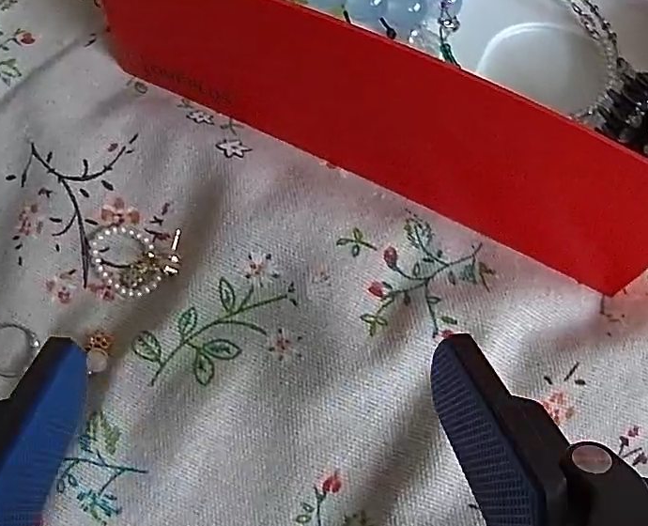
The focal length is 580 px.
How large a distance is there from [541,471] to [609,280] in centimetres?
9.2

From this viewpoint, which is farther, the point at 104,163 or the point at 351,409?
the point at 104,163

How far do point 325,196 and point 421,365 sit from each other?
5.4 cm

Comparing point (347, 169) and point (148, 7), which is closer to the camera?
point (148, 7)

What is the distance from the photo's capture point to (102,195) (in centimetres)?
15.9

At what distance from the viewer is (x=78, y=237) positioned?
155 mm

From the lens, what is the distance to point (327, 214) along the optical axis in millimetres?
159

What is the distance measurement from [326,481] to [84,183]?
0.353ft

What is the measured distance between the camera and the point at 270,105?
6.22 inches

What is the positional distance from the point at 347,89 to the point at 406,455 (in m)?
0.091

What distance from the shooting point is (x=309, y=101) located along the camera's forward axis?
0.488 ft

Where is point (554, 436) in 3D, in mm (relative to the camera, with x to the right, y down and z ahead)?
(37, 28, 84)

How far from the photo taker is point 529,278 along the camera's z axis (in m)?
0.155

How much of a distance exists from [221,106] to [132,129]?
0.093 ft

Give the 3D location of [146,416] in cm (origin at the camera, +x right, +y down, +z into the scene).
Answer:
(-4.4, 4.0, 13.9)

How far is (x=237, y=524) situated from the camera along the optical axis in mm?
131

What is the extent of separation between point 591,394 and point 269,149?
11.5 cm

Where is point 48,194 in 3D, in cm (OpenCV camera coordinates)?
(-8.2, -1.9, 15.8)

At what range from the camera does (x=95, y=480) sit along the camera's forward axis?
13.1 centimetres

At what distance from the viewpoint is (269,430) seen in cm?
14.0
